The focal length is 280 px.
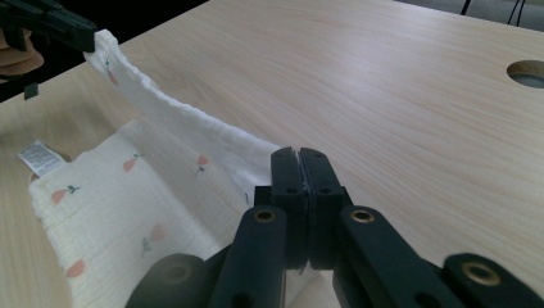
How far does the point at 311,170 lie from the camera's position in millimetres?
90

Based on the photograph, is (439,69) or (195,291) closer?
(195,291)

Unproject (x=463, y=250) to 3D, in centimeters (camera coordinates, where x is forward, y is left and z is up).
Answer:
(19.2, -13.4, -6.7)

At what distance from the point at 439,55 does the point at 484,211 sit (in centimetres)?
20.9

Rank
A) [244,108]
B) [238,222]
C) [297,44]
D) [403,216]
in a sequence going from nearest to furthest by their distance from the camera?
[403,216]
[238,222]
[244,108]
[297,44]

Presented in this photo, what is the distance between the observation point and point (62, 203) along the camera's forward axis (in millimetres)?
284

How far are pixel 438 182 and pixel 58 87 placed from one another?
54.7 cm

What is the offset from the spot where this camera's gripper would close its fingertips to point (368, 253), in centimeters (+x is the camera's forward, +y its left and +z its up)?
(-5.6, -1.1, -1.2)

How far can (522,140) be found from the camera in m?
0.24

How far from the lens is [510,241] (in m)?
0.19

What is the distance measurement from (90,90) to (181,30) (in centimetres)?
19.4

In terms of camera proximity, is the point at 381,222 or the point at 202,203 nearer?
the point at 381,222

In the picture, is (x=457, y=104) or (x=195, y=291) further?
(x=457, y=104)

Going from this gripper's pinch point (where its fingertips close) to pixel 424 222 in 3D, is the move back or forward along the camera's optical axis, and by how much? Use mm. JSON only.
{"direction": "forward", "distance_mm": 97}

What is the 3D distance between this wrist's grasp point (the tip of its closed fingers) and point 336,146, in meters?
0.17

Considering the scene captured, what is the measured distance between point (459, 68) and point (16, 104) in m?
0.63

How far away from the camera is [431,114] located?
0.28 m

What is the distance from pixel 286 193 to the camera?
0.258 ft

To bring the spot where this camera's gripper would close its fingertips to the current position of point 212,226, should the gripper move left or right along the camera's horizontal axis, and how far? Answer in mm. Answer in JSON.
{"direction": "left", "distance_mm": 59}

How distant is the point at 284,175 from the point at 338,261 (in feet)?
0.10

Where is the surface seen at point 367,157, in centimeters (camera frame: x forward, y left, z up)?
(25.7, -8.9, -0.2)

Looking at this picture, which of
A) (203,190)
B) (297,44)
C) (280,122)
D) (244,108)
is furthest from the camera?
(297,44)

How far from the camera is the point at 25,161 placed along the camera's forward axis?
1.115 ft

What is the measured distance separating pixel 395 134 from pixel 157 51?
1.339ft

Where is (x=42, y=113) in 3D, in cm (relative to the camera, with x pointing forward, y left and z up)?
(40.6, 33.5, 6.0)

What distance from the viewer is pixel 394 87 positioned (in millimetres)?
311

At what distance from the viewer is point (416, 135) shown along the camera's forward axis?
0.861 ft
